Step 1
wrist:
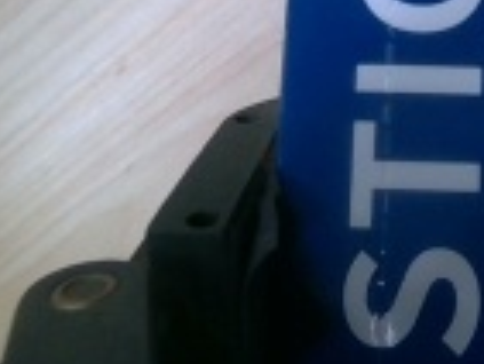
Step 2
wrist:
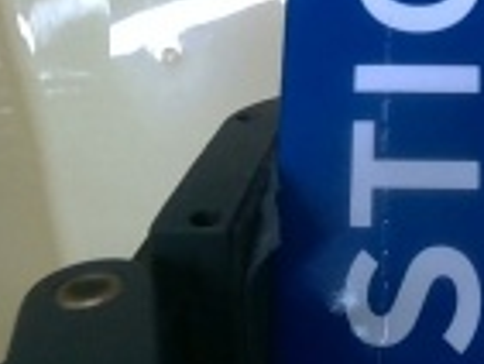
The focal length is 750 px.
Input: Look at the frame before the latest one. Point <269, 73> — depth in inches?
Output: About 8.4 inches
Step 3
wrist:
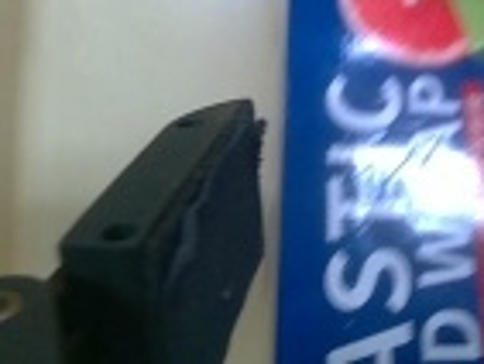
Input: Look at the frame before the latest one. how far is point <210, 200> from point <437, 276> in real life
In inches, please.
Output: About 1.0 inches
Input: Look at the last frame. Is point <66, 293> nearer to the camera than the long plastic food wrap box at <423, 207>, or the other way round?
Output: Point <66, 293>
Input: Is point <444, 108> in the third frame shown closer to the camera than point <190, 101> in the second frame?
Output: Yep
